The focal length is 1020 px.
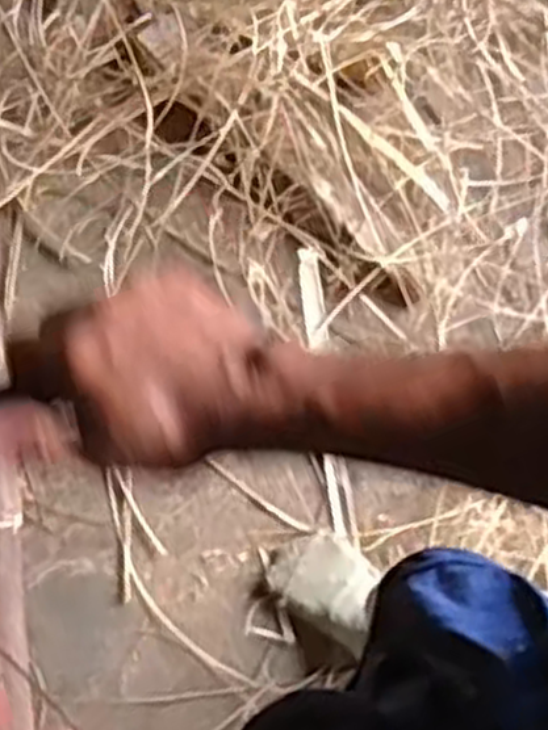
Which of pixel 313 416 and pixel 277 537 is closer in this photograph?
pixel 313 416

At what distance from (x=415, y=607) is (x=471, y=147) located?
986 mm

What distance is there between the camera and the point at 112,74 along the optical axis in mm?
1387

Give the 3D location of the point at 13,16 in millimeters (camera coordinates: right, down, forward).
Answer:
(-367, -490, 1379)

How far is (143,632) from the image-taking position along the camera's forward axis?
1.308 meters

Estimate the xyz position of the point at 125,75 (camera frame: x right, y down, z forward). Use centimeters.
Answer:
(-20.5, -40.1, 137.6)

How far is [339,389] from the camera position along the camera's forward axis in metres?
0.450

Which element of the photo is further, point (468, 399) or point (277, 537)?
point (277, 537)

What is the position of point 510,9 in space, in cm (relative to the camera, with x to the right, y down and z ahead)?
(34.5, -51.6, 145.9)

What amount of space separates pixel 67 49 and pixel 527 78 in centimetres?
65.7

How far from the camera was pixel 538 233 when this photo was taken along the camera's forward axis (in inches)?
56.16

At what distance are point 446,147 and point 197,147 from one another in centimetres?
34.8

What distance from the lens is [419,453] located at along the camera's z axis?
458 mm

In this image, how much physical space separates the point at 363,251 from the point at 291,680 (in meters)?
0.544

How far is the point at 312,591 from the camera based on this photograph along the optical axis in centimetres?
130.6

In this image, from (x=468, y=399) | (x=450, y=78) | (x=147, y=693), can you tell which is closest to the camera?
(x=468, y=399)

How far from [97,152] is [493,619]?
102.4cm

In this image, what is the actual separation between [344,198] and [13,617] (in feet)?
2.205

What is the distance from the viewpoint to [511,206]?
4.684 ft

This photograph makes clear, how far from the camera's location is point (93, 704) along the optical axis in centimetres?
127.9

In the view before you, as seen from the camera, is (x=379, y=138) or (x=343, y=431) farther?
(x=379, y=138)

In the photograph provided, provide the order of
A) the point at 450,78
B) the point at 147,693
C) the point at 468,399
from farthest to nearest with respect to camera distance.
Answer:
the point at 450,78 > the point at 147,693 > the point at 468,399

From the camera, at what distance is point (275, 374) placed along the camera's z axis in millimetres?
466
